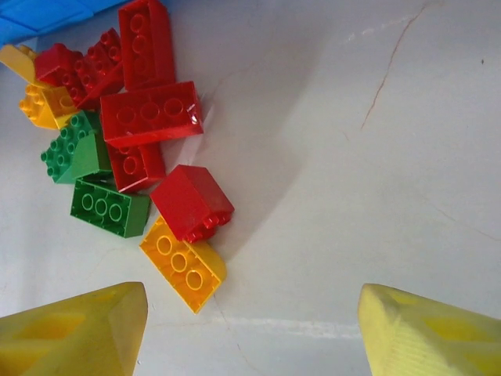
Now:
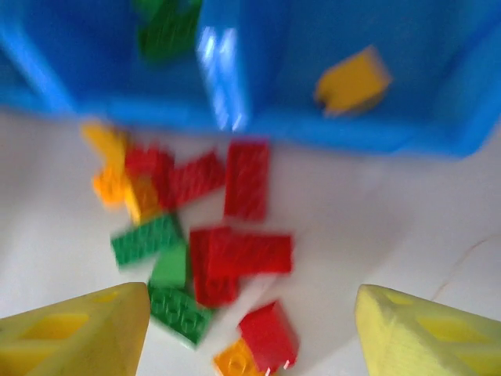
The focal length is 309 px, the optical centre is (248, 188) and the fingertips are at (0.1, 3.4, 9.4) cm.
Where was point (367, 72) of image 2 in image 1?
out of view
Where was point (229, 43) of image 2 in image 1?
out of view
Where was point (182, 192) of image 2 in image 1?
[92, 83]
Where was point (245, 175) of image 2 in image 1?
[138, 37]
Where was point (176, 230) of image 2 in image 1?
[93, 125]
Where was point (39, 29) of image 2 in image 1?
out of view
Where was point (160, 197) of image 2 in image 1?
[72, 96]
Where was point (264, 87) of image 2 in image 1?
out of view
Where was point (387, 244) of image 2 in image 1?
[307, 65]
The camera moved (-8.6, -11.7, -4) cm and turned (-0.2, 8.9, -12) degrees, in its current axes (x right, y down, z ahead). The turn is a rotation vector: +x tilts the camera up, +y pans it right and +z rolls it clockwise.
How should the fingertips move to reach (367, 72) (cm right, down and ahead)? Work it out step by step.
In image 1: out of view, so can't triangulate
Depth by eye: about 21.8 cm
Right of the camera = (x - centre x) * depth / focal length = (367 - 248) * 21.8 / 309 = 8.4 cm
Down from the camera = (y - centre y) * depth / focal length = (72 - 188) * 21.8 / 309 = -8.2 cm
Offset = (right, down, depth) - fingertips = (8.4, -8.2, 21.8) - (0.1, 3.4, 9.4) = (8.3, -11.6, 12.4) cm
Between the fingers? no
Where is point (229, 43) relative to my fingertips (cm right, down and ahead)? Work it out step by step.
In image 1: out of view, so can't triangulate
Depth by eye: about 16.7 cm
Right of the camera = (x - centre x) * depth / focal length = (229 - 248) * 16.7 / 309 = -1.0 cm
Down from the camera = (y - centre y) * depth / focal length = (43 - 188) * 16.7 / 309 = -7.8 cm
Offset = (right, down, depth) - fingertips = (-1.0, -7.8, 16.7) - (0.1, 3.4, 9.4) = (-1.1, -11.2, 7.3) cm
Between the fingers? no
